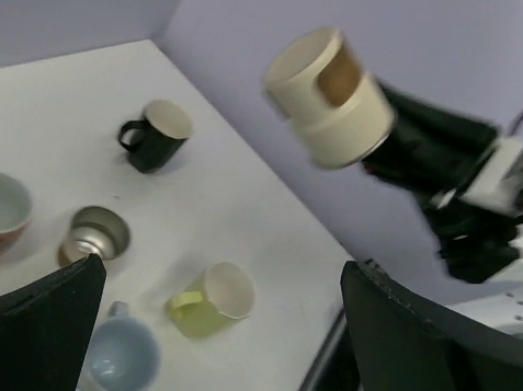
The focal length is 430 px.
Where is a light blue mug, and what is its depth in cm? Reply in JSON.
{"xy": [123, 356], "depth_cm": 50.5}
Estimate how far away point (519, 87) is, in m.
0.71
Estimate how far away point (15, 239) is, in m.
0.47
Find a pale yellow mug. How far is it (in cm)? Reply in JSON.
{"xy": [218, 300], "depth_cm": 54.2}
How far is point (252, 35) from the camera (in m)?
0.89
